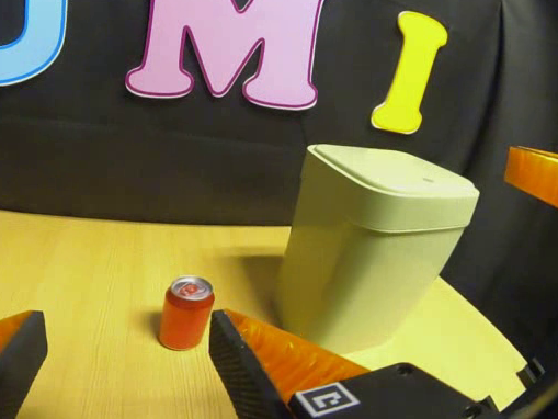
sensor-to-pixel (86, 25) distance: 431 mm
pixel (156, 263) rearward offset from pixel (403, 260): 207 mm
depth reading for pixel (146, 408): 336 mm
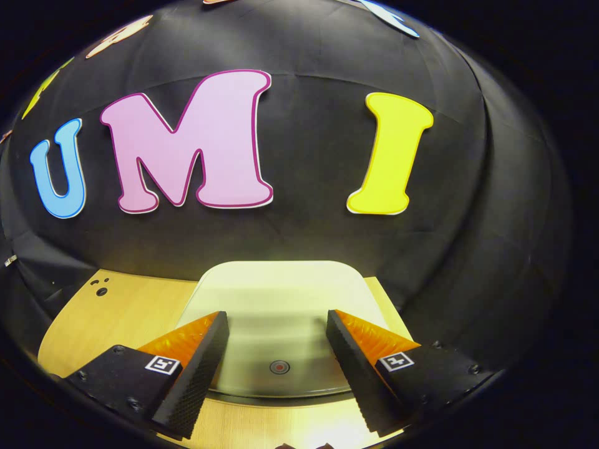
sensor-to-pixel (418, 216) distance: 438 mm
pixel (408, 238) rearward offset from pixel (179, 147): 199 mm
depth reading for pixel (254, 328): 156 mm
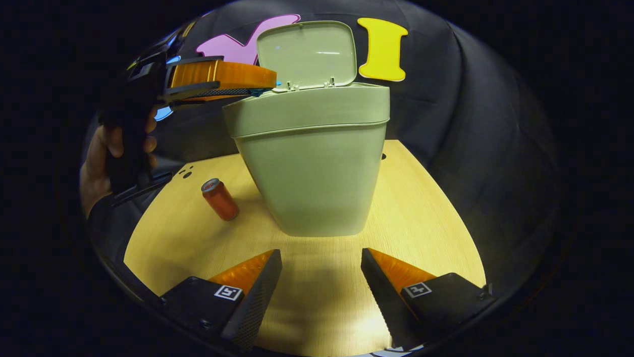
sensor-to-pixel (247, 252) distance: 284 mm
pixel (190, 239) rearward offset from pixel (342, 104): 180 mm
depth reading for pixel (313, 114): 139 mm
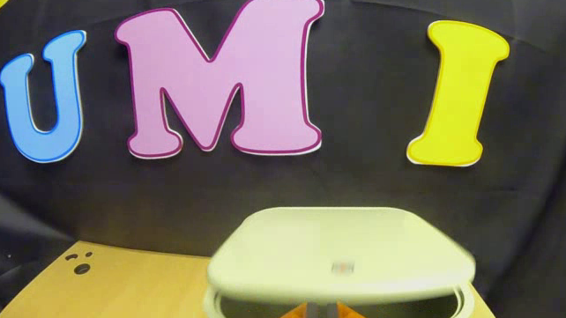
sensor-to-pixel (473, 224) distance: 500 mm
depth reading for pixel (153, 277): 574 mm
